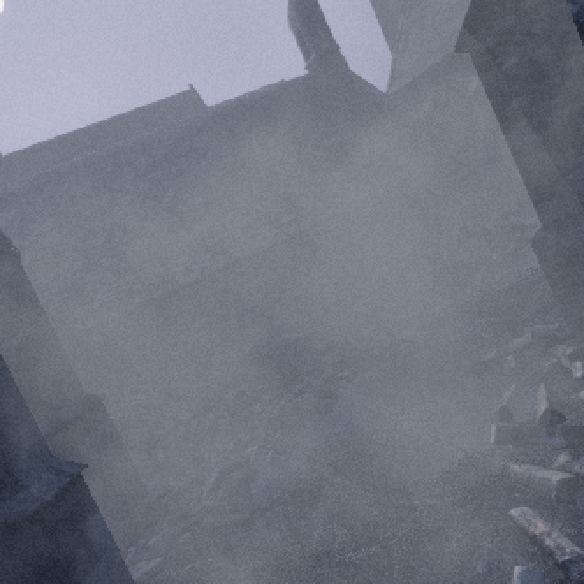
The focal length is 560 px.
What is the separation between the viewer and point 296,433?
34.7 ft

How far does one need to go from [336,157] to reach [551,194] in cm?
1607

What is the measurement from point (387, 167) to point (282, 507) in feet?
48.9

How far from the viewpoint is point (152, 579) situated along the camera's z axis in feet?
27.1

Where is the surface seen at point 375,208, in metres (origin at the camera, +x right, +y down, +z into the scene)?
(3.16, -3.15, 20.36)

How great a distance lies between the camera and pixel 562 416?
595 centimetres

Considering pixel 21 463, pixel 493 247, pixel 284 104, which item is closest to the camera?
pixel 21 463

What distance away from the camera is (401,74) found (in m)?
30.2

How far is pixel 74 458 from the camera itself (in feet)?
29.8

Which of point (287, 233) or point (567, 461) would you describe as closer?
point (567, 461)

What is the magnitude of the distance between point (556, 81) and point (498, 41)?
823mm

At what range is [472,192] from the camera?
20836mm

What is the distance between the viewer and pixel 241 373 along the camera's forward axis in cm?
1489

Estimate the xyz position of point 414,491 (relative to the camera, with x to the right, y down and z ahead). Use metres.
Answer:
(1.45, 2.26, 6.65)

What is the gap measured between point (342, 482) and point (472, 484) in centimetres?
197

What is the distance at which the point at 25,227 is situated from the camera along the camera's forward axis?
2188 cm

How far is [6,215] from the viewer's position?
2259 cm

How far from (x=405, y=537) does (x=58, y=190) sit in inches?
832

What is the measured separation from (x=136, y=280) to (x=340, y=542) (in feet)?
47.0

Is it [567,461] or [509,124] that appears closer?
[567,461]

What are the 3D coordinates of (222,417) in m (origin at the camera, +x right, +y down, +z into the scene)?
(-1.38, 2.58, 12.53)

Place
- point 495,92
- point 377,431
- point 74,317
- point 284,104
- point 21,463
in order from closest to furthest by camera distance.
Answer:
point 21,463
point 495,92
point 377,431
point 74,317
point 284,104

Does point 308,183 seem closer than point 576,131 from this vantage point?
No
